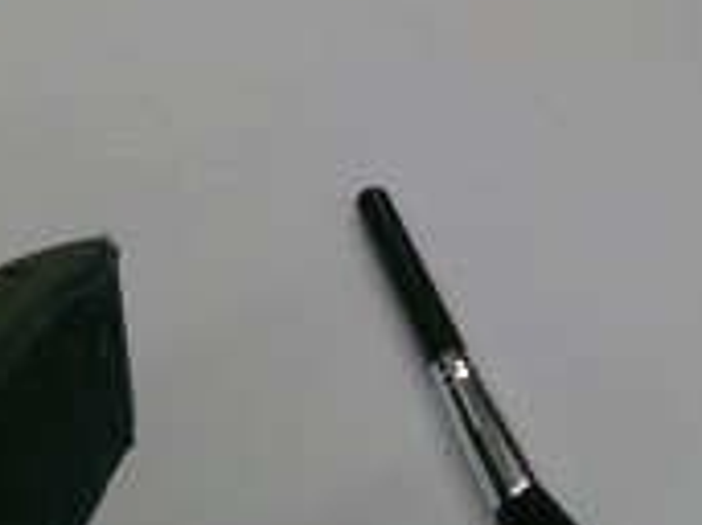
In terms of distance to the camera, which is greater: the point at 597,63 or the point at 203,207? The point at 597,63
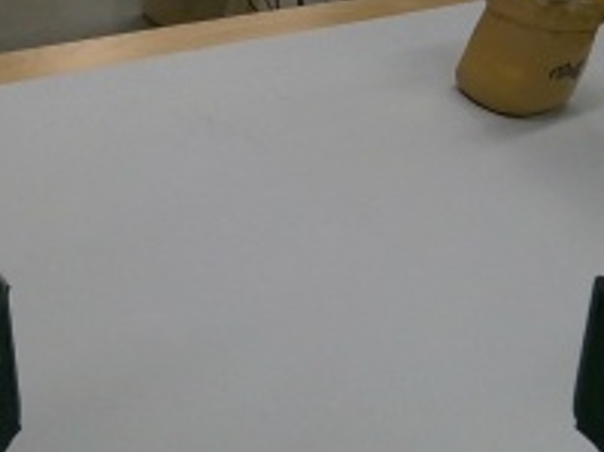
In terms of distance to the camera, which is greater: the point at 365,210 or the point at 153,438? The point at 365,210
